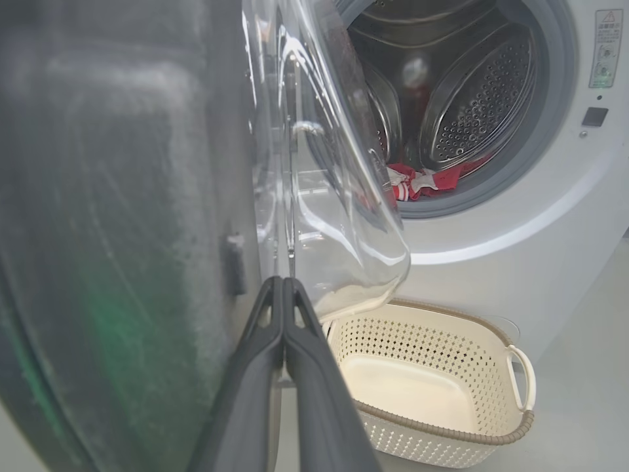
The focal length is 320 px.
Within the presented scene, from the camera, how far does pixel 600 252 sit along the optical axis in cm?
46.7

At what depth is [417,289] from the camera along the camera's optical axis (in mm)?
560

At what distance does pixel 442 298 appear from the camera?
56.1cm

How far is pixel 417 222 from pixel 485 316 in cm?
21.3

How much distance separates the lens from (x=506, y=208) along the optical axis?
471 millimetres

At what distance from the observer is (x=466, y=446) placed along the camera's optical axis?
40.3 cm

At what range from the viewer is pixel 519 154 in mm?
435

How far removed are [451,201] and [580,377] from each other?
466mm

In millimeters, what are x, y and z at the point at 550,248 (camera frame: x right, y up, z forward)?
(327, -17, 476)

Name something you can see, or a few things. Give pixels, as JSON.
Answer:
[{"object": "washing machine door", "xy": [88, 196]}, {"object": "clear glass bowl", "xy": [343, 216]}]

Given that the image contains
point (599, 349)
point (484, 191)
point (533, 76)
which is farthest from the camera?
point (599, 349)

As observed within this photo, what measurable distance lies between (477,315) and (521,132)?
299 millimetres

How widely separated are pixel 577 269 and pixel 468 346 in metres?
0.20

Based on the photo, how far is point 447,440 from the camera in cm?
40.0

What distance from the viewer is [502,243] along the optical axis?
0.49 m

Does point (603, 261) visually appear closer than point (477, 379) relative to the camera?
Yes

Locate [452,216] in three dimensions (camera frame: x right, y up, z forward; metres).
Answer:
(0.199, 0.028, 0.493)
